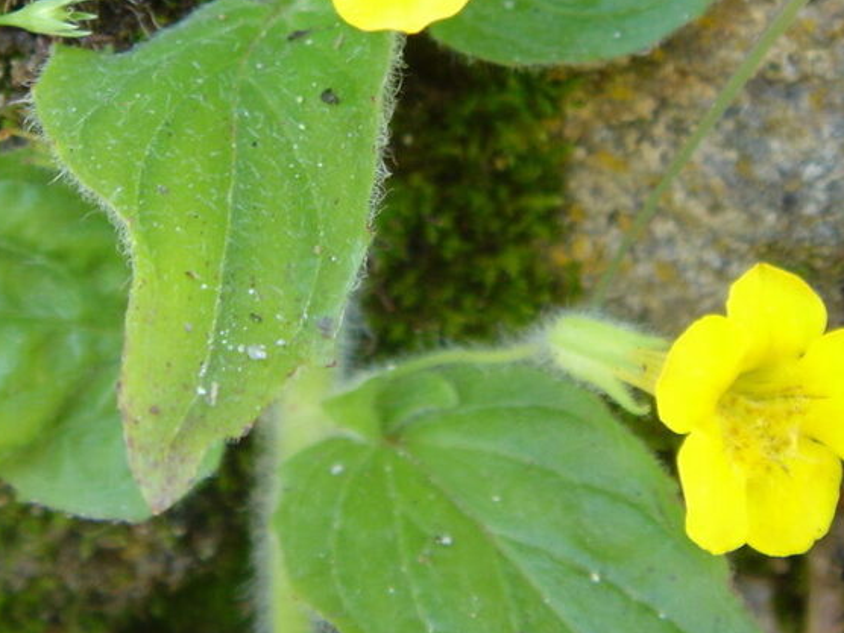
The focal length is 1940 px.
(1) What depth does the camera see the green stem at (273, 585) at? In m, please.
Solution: 0.161 m
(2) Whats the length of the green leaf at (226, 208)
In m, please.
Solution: 0.032 m
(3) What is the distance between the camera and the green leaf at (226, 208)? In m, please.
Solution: 0.122 m
